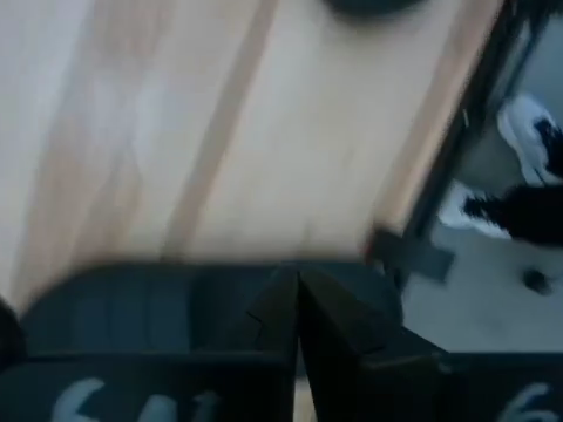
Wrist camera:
How far from the camera would you say pixel x=475, y=133 is, in m? Answer: 0.255 m
Tell me the distance from the camera to pixel x=25, y=265. Answer in m. Answer: 0.229 m
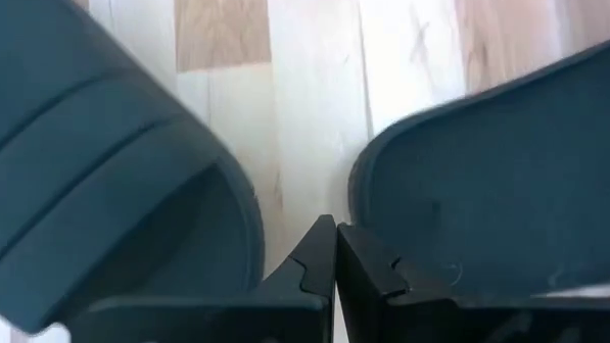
How far from the camera would you say pixel x=42, y=147 is, in m? Answer: 0.099 m
Tell me the distance from the camera to pixel x=274, y=172. Answer in m. Answer: 0.152 m
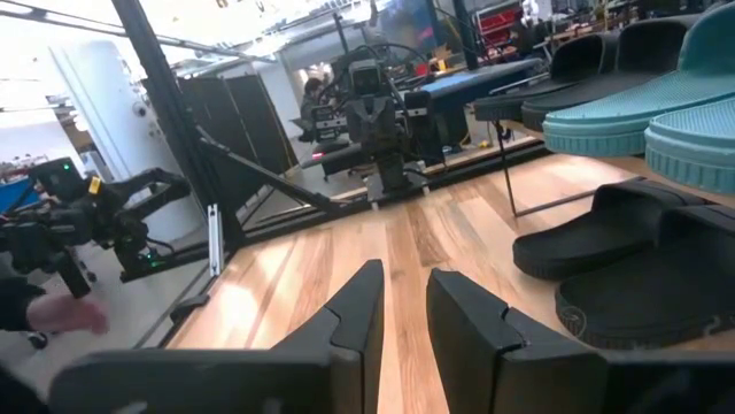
How far from the camera would you say pixel x=179, y=362 is, in m? Answer: 0.035 m
Tell me the distance from the camera to pixel x=93, y=86. Answer in m. Answer: 3.769 m
